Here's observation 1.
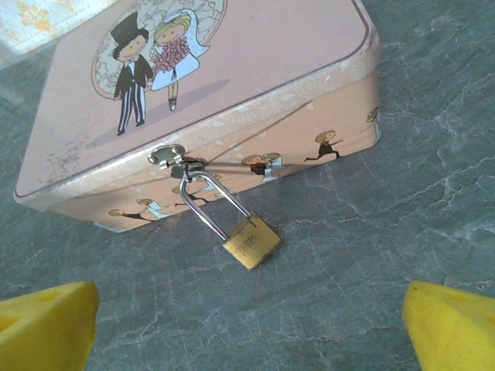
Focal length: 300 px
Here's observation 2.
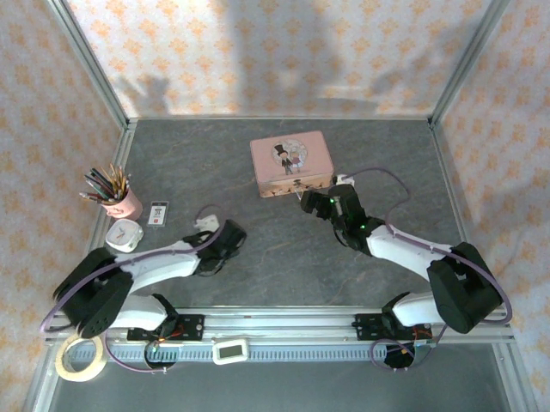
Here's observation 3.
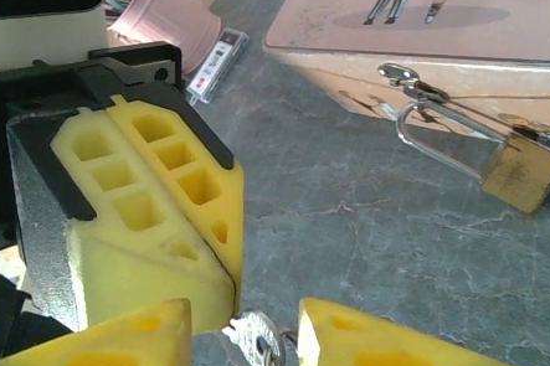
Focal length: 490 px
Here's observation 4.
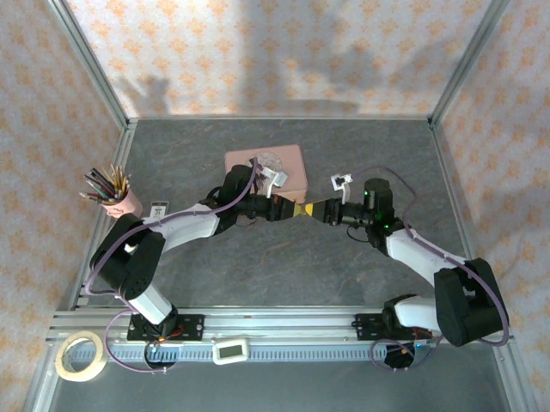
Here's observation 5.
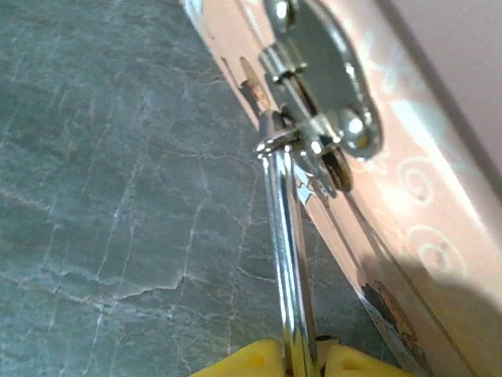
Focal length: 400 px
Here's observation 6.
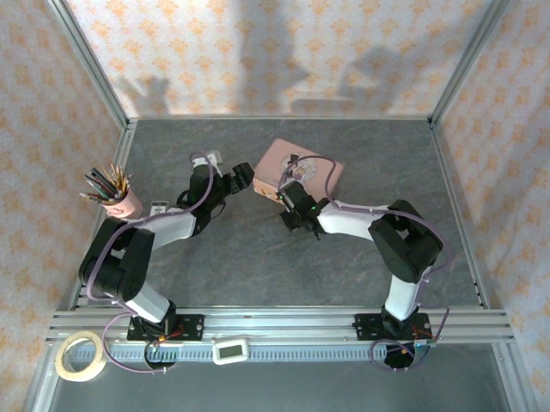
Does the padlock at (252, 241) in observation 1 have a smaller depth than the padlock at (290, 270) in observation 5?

No

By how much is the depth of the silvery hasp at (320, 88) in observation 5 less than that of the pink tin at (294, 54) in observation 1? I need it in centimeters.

9.1 cm

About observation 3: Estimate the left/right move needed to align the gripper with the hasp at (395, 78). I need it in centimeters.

Right 7.1 cm

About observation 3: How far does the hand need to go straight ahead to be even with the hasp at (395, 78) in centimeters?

15.0 cm

